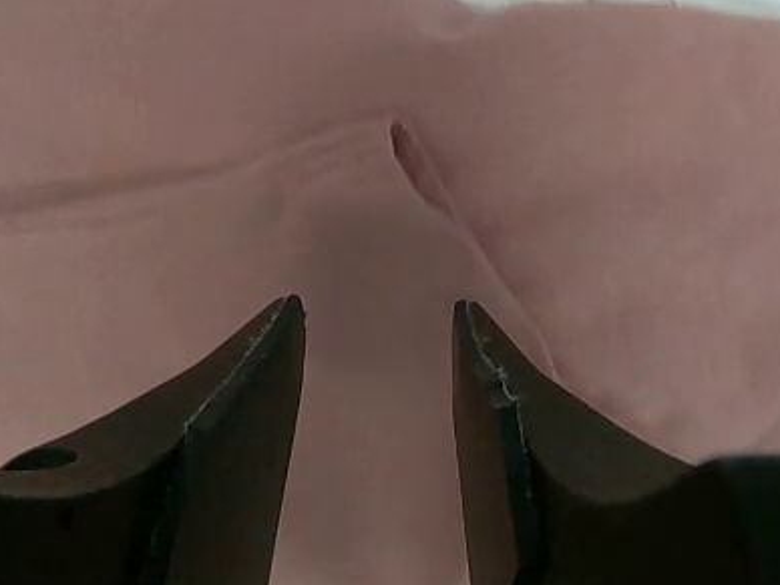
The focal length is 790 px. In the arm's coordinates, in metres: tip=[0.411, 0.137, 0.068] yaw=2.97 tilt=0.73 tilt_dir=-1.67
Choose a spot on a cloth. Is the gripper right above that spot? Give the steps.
Cloth: at (75, 129)
Spot straight below the gripper: (392, 277)
Gap right in the image ≈ -0.079 m
Gap up in the image ≈ 0.034 m
Image right, in the arm's axes = (cos(yaw), sin(yaw)) = (cos(2.97), sin(2.97)) = (-0.985, 0.171)
Image up, in the arm's axes = (-sin(yaw), cos(yaw)) = (-0.171, -0.985)
Move = gap right × image right + gap up × image up = -0.079 × (-0.985, 0.171) + 0.034 × (-0.171, -0.985) = (0.072, -0.047) m
Target = tip + move = (0.411, 0.137) + (0.072, -0.047) = (0.483, 0.090) m
Length of the move = √(0.072² + (-0.047)²) = 0.086 m
Lined up (within 0.02 m)? 0.086 ≥ 0.02, so no
